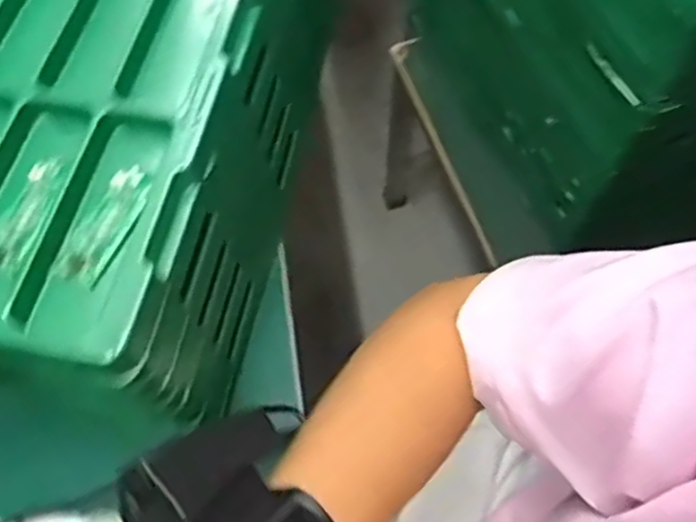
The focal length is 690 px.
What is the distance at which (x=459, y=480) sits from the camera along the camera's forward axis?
531 millimetres

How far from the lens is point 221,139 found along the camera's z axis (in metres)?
0.36

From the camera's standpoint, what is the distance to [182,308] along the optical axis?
0.34 meters

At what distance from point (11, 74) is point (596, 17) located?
438 millimetres

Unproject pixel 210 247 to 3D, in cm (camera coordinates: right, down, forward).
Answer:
(-7.2, -1.1, 36.6)

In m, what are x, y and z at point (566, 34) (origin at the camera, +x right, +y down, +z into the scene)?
(0.194, -0.203, 0.584)

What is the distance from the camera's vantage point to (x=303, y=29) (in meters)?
0.48

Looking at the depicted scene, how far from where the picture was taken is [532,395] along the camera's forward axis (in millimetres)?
323

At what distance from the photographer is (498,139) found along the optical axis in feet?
2.65

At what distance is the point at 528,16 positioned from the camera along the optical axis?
643 millimetres

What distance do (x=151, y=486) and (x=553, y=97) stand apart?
1.695 ft

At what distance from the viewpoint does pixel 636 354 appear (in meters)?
0.28

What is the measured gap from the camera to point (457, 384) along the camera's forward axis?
366 millimetres

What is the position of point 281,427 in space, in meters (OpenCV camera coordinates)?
(-0.035, 0.083, 0.391)

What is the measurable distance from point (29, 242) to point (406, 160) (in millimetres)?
935
